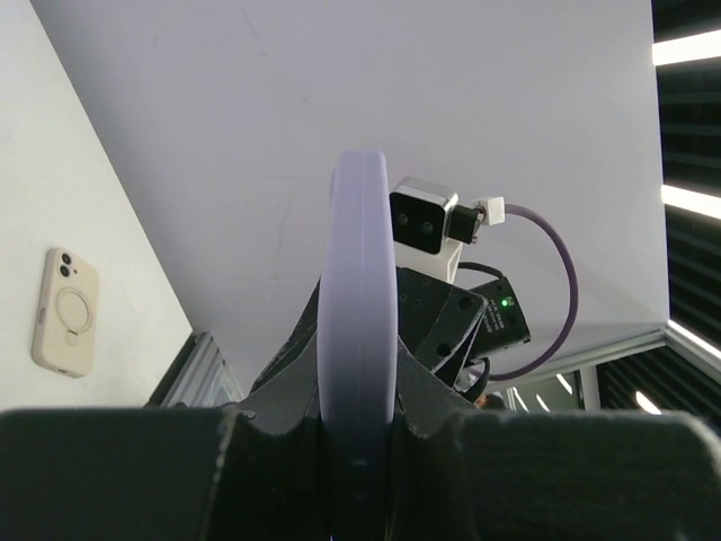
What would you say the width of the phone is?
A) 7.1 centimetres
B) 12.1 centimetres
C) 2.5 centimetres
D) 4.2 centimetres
A) 7.1 centimetres
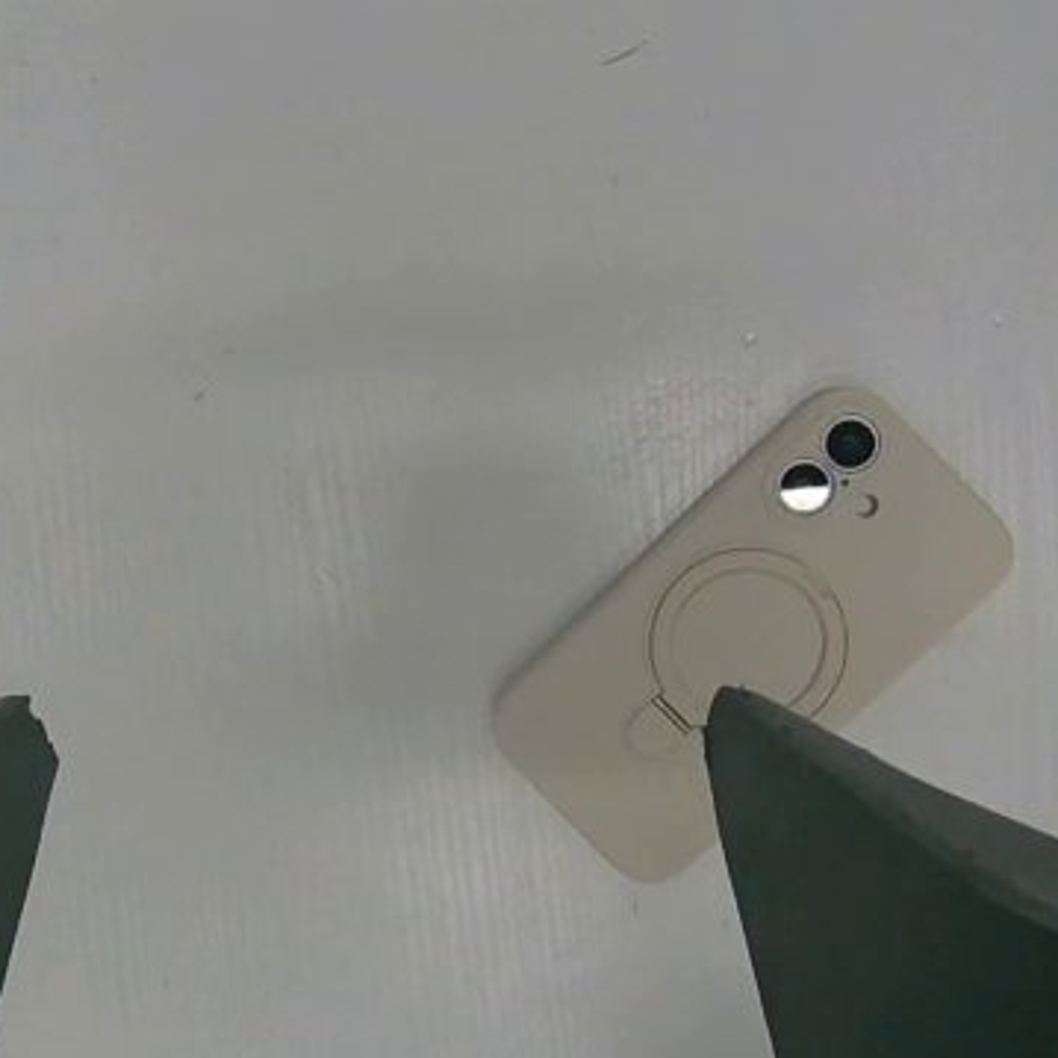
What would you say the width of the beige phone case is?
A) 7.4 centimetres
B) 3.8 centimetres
A) 7.4 centimetres
